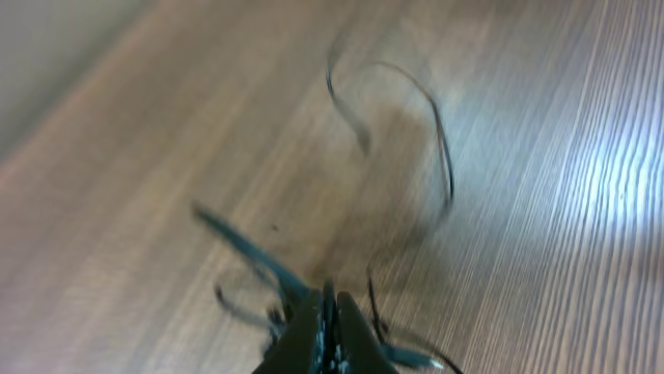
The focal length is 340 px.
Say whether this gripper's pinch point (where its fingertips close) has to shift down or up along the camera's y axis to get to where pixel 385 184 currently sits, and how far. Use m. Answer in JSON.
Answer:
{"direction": "up", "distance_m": 0.037}

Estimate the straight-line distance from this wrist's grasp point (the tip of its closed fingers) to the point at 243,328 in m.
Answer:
0.213

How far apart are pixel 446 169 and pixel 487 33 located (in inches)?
7.64

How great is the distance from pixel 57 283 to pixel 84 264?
0.025m

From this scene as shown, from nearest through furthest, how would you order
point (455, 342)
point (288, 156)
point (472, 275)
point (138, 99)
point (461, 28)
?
point (455, 342), point (472, 275), point (288, 156), point (138, 99), point (461, 28)

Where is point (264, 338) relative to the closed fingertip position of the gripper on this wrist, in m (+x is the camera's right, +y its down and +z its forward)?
(-0.055, 0.089, 0.180)

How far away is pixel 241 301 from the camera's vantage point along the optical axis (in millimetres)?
285

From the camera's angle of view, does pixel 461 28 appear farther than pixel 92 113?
Yes

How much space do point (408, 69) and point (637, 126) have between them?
0.250 meters

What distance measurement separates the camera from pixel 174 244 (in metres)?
0.302

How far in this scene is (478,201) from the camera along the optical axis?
0.321 meters

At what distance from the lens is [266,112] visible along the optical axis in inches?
13.99

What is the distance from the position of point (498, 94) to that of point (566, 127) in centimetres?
7.8

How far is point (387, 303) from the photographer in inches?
11.25

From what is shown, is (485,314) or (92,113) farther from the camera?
(92,113)

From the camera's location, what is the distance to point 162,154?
0.336 m

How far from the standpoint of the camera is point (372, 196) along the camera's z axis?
12.66 inches

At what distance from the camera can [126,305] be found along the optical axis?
0.282 meters

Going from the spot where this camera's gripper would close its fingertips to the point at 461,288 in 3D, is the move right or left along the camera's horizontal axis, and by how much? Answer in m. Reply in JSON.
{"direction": "right", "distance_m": 0.113}

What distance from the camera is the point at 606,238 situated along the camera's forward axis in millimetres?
309

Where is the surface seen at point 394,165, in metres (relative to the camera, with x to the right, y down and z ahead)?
(0.062, -0.022, 0.334)

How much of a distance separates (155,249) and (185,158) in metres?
0.092

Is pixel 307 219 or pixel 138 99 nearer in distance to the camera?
pixel 307 219

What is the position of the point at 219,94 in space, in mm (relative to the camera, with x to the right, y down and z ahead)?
(-122, -102, 364)

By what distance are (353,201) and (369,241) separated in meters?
0.041

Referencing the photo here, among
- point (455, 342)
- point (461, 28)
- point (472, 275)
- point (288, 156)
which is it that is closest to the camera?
point (455, 342)

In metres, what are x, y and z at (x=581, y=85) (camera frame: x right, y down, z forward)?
(0.279, -0.114, 0.373)
